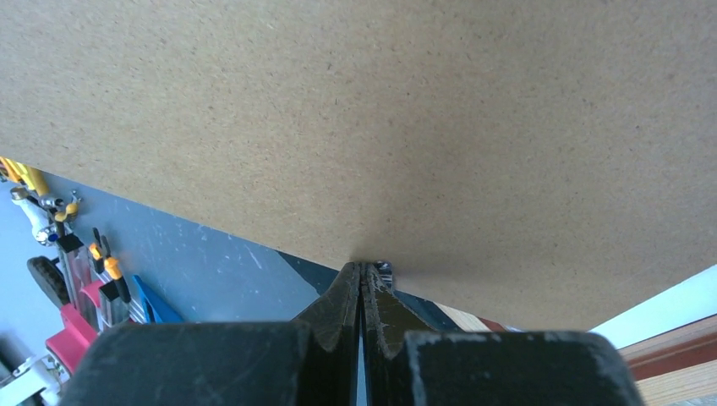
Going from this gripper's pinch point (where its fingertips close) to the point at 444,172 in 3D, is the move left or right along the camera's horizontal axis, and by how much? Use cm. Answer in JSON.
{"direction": "right", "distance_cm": 2.6}

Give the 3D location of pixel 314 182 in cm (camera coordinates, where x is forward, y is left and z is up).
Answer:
(12.2, 1.7, 0.9)

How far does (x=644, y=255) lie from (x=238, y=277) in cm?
31.6

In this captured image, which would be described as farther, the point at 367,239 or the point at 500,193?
the point at 367,239

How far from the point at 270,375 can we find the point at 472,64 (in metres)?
0.082

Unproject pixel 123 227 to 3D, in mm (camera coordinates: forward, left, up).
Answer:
(460, 305, -25)

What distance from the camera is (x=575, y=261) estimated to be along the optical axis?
13.0 cm

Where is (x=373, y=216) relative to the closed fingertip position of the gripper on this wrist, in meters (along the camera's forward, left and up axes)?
(-0.018, -0.005, 0.023)

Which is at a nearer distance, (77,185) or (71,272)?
(77,185)

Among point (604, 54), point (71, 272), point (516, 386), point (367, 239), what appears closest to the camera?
point (516, 386)

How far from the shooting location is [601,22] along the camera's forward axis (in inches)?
3.06

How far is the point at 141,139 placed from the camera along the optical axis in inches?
4.74

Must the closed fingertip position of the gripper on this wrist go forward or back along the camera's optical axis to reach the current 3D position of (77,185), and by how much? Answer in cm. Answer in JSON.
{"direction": "forward", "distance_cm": 33.7}

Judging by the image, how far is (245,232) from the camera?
0.484ft

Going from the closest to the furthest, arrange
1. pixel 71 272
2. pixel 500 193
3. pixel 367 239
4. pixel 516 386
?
1. pixel 516 386
2. pixel 500 193
3. pixel 367 239
4. pixel 71 272

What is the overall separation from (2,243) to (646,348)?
2.841 m

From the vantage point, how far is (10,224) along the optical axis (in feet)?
6.773

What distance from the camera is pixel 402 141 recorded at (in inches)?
4.18

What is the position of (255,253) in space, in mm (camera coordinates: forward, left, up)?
(311, 93, -38)

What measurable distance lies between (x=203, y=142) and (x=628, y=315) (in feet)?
0.613

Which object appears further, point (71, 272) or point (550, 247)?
point (71, 272)

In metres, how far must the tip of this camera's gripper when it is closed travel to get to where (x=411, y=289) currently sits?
0.025

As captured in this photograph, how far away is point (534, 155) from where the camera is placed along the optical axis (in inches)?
4.04

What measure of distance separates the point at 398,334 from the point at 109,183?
0.417 ft

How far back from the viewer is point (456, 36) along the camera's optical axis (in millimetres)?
84

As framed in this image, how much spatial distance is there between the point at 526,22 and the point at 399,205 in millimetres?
65

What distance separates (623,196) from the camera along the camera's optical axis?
10.7 cm
